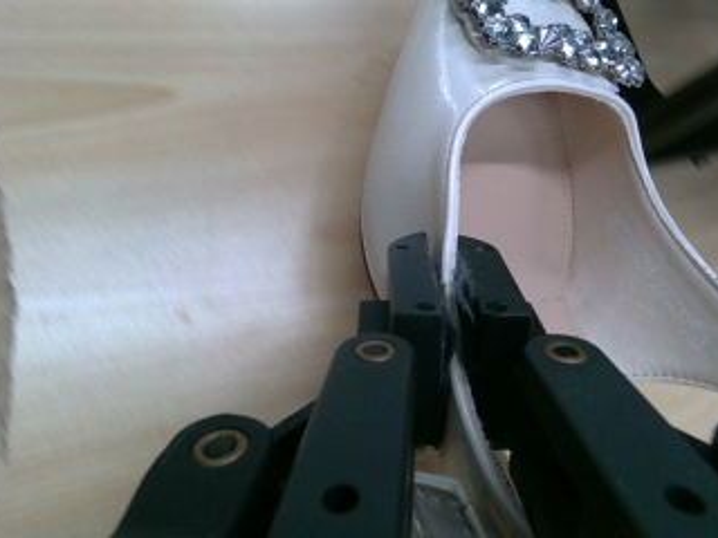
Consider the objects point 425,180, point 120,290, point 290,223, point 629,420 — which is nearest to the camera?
point 629,420

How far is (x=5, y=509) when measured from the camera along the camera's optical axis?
119 mm

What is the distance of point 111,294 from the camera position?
0.137 meters

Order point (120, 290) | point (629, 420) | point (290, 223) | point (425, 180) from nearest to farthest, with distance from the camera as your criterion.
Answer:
1. point (629, 420)
2. point (425, 180)
3. point (120, 290)
4. point (290, 223)

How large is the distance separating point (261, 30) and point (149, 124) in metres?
0.053

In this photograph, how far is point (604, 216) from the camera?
15.4 cm

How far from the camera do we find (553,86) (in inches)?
4.95

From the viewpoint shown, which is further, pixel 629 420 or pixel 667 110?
pixel 667 110

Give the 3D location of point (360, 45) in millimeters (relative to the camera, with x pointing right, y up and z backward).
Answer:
(1, 85, -184)

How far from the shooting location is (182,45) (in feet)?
0.529

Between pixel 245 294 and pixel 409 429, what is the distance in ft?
0.324

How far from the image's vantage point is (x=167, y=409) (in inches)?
5.30

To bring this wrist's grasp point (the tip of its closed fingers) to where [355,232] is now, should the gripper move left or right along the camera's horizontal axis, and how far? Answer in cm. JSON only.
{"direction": "left", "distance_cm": 1.8}

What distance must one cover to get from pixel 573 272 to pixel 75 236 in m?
0.156

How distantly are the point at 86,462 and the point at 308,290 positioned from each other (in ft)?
0.241

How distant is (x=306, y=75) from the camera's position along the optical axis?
0.569 feet

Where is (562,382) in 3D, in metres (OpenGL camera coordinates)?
(0.028, -0.016, -0.065)

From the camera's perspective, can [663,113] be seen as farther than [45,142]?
Yes

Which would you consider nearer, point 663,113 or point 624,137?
point 624,137

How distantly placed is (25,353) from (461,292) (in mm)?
111

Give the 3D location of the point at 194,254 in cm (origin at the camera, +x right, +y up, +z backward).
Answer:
(-4.8, 0.4, -14.7)

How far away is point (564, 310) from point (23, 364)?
0.530 ft

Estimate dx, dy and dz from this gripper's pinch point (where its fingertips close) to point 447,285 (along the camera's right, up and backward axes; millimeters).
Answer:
(0, 3, 17)

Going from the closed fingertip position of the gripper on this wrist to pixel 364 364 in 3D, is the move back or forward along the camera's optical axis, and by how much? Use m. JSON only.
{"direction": "back", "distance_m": 0.041}

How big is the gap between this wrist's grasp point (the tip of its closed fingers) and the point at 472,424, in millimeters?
36

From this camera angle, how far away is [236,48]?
0.167 m

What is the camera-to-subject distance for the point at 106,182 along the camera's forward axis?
0.144 meters
